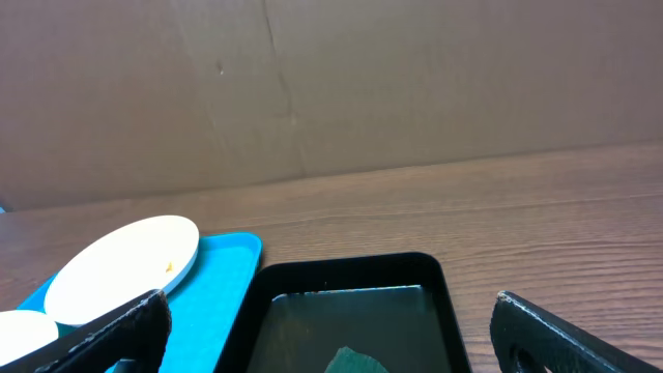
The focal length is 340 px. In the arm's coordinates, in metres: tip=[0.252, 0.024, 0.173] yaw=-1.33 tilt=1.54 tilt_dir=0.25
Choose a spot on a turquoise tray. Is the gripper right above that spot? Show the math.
Turquoise tray: at (223, 263)
Spot straight below the gripper: below the picture
Gap right in the picture ≈ -0.177 m
Gap up in the picture ≈ 0.279 m
Picture right, in the arm's axes = (cos(yaw), sin(yaw)) = (cos(-1.33), sin(-1.33)) = (0.238, -0.971)
Picture up, in the arm's axes = (-sin(yaw), cos(yaw)) = (0.971, 0.238)
Move = gap right × picture right + gap up × picture up = -0.177 × (0.238, -0.971) + 0.279 × (0.971, 0.238) = (0.229, 0.238) m
New position = tip + move = (0.252, 0.024) + (0.229, 0.238) = (0.481, 0.262) m
Distance to move = √(0.229² + 0.238²) = 0.330 m
Lined up (within 0.02 m)? 0.330 ≥ 0.02, so no
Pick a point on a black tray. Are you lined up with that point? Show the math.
Black tray: at (352, 285)
Spot straight below the gripper: below the picture
Gap right in the picture ≈ -0.008 m
Gap up in the picture ≈ 0.202 m
Picture right, in the arm's axes = (cos(yaw), sin(yaw)) = (cos(-1.33), sin(-1.33)) = (0.238, -0.971)
Picture up, in the arm's axes = (-sin(yaw), cos(yaw)) = (0.971, 0.238)
Move = gap right × picture right + gap up × picture up = -0.008 × (0.238, -0.971) + 0.202 × (0.971, 0.238) = (0.194, 0.056) m
New position = tip + move = (0.252, 0.024) + (0.194, 0.056) = (0.446, 0.080) m
Distance to move = √(0.194² + 0.056²) = 0.202 m
Lined up (within 0.02 m)? 0.202 ≥ 0.02, so no
